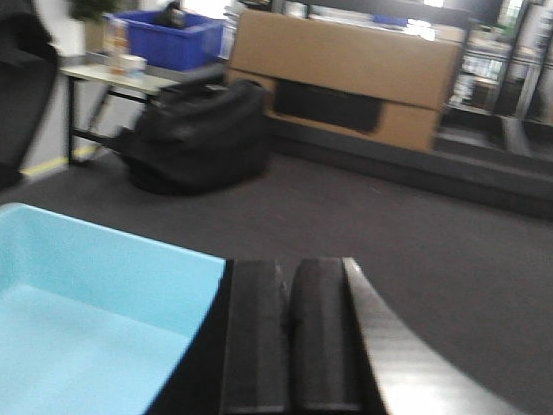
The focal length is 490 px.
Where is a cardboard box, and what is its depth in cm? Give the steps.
Position in the image: (404, 70)
Endpoints: (232, 52), (446, 98)
Size in the image = √((446 − 232)² + (98 − 52)²) = 219 px
True size ≈ 46.9 cm
Depth = focal length × true size / size in the image = 490 × 46.9 / 219 = 104.9 cm
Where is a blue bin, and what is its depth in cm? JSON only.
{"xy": [84, 312], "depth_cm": 54.5}
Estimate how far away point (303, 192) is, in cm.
94.8
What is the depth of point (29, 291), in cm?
56.5
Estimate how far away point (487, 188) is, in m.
0.980
